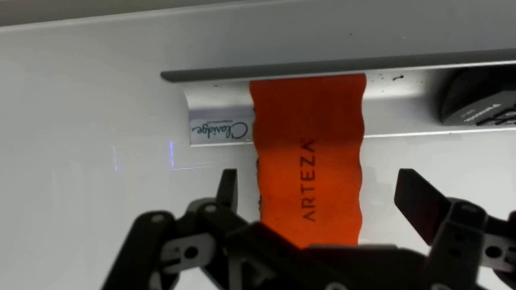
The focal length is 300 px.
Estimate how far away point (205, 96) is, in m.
0.182
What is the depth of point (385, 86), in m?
0.178
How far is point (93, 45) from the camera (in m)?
0.208
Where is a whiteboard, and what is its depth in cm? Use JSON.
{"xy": [101, 222], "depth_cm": 22.6}
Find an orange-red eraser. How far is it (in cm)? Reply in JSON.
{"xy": [282, 121], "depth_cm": 14.3}
